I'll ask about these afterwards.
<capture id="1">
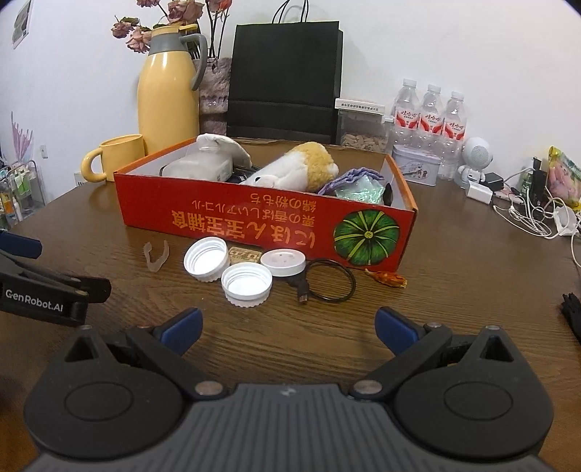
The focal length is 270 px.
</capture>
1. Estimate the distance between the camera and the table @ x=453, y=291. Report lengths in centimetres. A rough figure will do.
24 cm
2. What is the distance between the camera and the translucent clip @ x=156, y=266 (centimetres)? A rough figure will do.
24 cm
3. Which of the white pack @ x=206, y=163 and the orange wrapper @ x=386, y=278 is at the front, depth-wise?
The orange wrapper
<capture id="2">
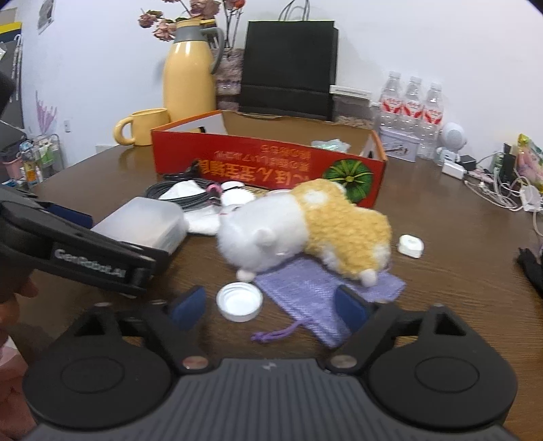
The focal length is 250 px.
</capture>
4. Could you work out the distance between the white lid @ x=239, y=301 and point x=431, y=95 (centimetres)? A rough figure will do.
73 cm
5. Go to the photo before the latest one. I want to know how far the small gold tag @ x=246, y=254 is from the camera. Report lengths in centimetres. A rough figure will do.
25 cm
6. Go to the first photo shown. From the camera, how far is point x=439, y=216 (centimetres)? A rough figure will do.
39 cm
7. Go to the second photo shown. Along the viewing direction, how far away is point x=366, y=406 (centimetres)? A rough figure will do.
4 cm
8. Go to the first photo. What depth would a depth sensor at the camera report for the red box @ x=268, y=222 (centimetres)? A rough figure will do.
25 cm
